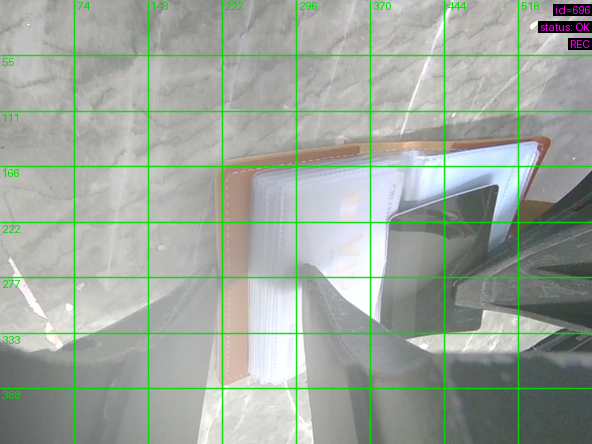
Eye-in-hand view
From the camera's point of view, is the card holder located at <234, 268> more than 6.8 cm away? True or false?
True

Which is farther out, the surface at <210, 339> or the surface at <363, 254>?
The surface at <363, 254>

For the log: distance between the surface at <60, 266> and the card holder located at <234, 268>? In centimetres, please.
5.8 cm

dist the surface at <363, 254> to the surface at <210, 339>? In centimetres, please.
7.0 cm

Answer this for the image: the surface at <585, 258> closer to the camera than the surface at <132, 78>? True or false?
False

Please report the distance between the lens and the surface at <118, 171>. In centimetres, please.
11.7 cm

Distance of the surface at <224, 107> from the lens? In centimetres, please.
12.4 cm

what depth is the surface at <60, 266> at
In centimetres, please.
12.2 cm

